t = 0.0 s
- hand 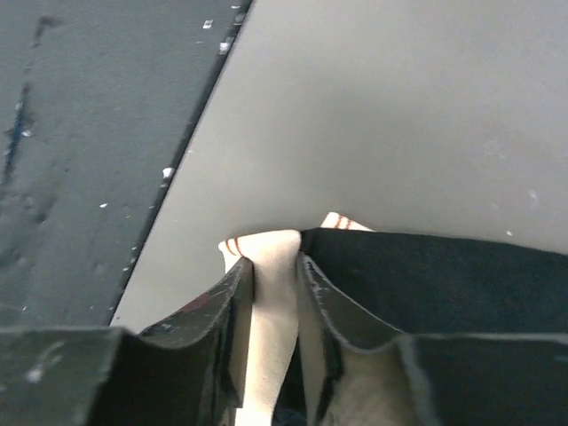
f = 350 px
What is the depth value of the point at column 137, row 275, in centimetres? 16 cm
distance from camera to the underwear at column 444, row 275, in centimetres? 14 cm
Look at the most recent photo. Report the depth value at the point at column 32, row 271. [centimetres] 16 cm
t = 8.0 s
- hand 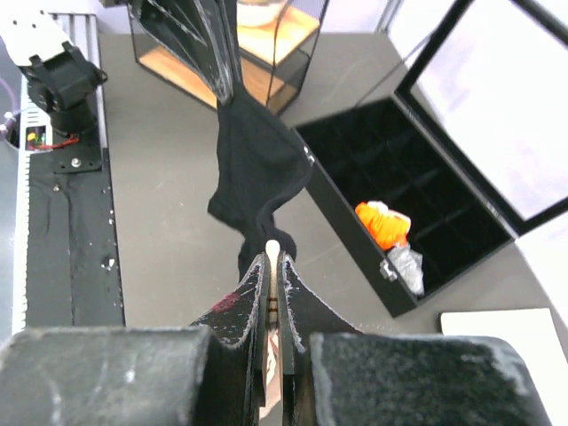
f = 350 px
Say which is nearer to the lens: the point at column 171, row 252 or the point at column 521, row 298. The point at column 171, row 252
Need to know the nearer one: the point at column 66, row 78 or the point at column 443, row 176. The point at column 66, row 78
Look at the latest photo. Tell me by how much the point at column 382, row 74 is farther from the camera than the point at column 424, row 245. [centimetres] 27 cm
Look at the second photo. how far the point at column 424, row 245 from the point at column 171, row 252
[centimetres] 41 cm
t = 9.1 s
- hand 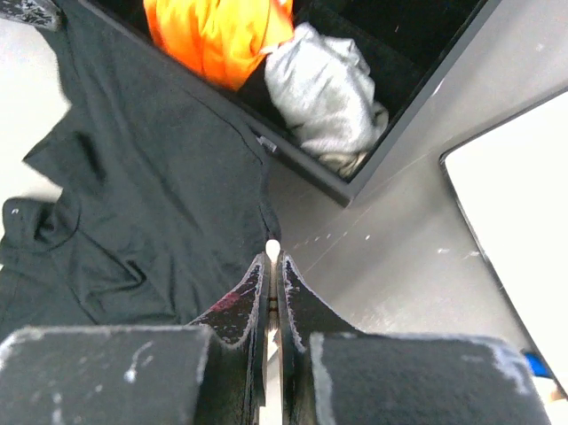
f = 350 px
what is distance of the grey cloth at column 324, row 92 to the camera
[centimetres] 22 cm
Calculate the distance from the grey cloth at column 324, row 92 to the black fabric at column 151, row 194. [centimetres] 14 cm
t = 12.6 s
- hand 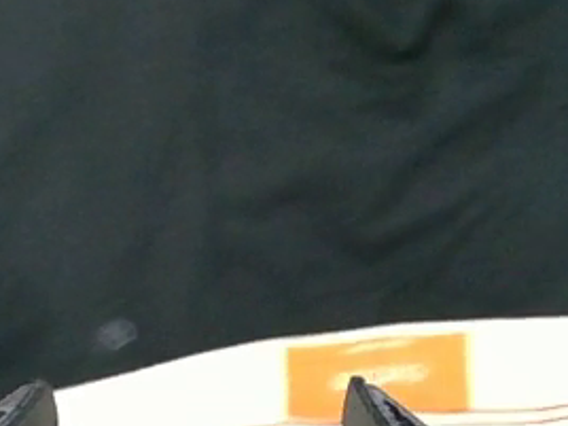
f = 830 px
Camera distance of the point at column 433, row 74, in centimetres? 24 cm
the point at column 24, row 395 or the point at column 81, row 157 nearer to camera The point at column 24, row 395
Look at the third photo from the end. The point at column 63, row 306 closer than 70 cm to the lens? Yes
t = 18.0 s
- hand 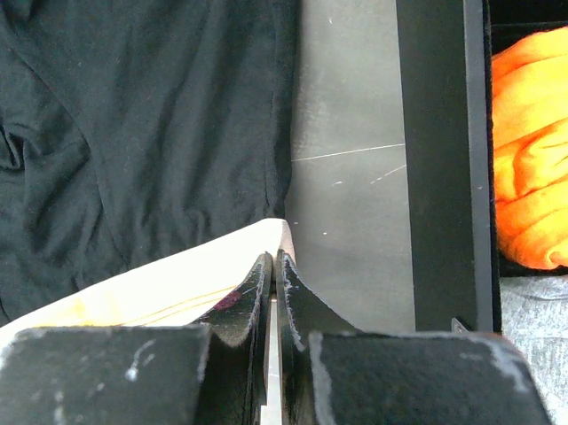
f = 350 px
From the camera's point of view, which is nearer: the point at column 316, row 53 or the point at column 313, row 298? The point at column 313, row 298
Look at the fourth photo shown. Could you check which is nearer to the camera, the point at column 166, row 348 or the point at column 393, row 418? The point at column 393, row 418
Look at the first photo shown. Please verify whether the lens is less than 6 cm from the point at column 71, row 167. No
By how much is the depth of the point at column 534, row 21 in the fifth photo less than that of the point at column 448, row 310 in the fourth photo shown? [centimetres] 8 cm
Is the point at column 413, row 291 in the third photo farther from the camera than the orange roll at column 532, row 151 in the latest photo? Yes
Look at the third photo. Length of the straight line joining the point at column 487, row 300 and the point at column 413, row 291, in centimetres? 5 cm
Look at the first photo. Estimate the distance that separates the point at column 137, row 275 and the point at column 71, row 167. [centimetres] 5 cm
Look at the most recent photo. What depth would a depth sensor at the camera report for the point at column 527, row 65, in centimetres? 12 cm
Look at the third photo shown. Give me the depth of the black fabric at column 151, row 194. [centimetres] 24 cm
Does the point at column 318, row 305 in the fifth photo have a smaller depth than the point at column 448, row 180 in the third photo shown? Yes
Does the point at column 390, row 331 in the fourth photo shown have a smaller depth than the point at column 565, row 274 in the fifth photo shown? No
